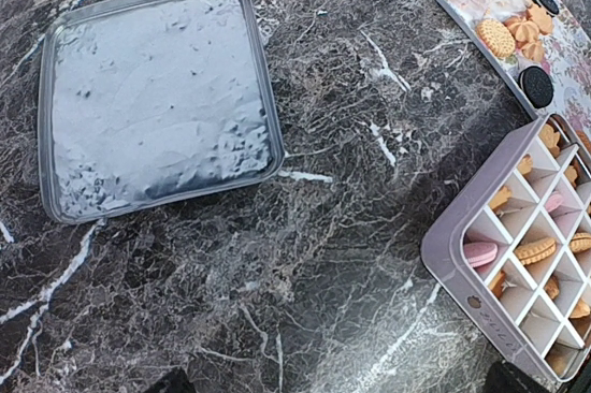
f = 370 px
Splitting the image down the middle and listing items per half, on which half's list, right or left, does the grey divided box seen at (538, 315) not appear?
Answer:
left
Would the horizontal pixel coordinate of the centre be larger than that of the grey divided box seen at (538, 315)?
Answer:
no
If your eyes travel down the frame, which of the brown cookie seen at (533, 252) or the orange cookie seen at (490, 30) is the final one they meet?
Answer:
the brown cookie
